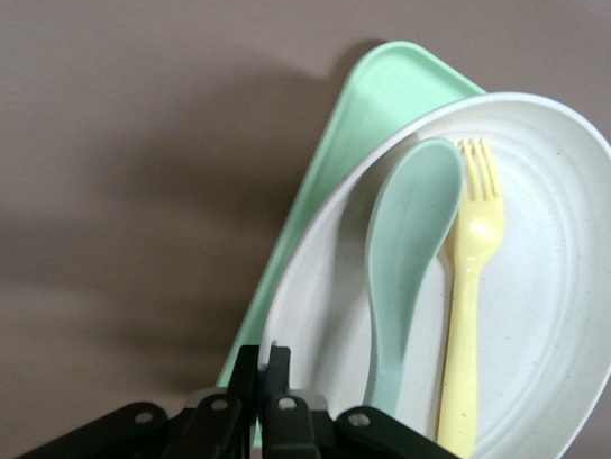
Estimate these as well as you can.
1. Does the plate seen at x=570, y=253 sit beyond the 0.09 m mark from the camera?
Yes
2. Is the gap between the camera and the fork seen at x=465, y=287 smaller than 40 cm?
Yes
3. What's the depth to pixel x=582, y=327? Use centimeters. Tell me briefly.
The camera is separated from pixel x=582, y=327 by 20.5 cm.
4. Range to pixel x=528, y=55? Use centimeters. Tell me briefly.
Pixel x=528, y=55 lies at roughly 29.7 cm from the camera.
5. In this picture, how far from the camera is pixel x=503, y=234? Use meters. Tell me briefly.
From where the picture was taken, pixel x=503, y=234 is about 0.186 m away.
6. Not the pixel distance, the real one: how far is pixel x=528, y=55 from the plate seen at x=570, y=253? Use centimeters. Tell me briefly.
The plate seen at x=570, y=253 lies at a distance from pixel x=528, y=55 of about 16.5 cm.
